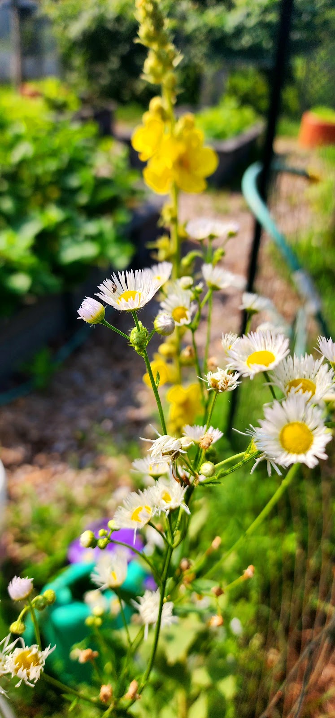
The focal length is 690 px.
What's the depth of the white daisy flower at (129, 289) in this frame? Approximately 0.190 metres.
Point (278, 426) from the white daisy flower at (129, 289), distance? Approximately 0.055 metres.
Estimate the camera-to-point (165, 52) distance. Approximately 0.272 metres.
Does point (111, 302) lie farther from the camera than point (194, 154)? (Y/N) N.
